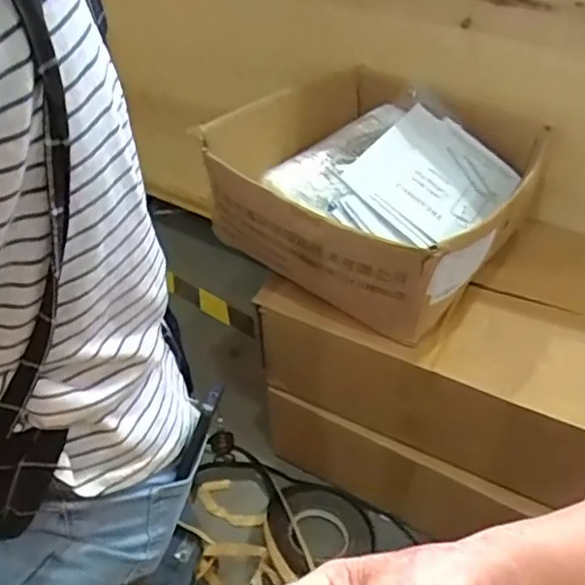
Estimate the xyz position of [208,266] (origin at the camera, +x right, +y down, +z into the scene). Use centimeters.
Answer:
(-22.2, -6.8, 161.3)

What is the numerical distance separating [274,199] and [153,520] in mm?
365

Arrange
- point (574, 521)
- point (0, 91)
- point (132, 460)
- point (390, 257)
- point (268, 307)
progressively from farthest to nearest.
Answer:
1. point (268, 307)
2. point (390, 257)
3. point (132, 460)
4. point (574, 521)
5. point (0, 91)

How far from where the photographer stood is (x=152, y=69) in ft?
4.52

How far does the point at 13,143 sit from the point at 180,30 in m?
1.10

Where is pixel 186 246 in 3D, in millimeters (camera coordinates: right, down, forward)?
(-278, -121, 1598)

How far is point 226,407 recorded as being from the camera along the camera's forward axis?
1.18 meters

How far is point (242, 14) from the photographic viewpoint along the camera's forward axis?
1.16m

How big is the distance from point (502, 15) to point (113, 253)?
0.68m

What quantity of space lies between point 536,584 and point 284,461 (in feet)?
2.42

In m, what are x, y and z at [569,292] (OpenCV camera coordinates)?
(0.387, 0.001, 0.850)

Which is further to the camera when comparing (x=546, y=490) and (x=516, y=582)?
(x=546, y=490)

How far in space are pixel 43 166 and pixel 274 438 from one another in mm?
744

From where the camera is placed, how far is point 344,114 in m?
0.99

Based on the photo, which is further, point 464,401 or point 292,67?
point 292,67

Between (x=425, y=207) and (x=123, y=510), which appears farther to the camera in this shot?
(x=425, y=207)

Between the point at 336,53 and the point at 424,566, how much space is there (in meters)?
1.00

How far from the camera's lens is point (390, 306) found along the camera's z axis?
2.347 feet

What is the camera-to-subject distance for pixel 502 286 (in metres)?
0.82

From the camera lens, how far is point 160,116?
4.889 feet

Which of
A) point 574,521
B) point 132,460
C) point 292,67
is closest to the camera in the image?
point 574,521

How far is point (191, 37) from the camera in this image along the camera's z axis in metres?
1.27

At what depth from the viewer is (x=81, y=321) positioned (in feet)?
1.26
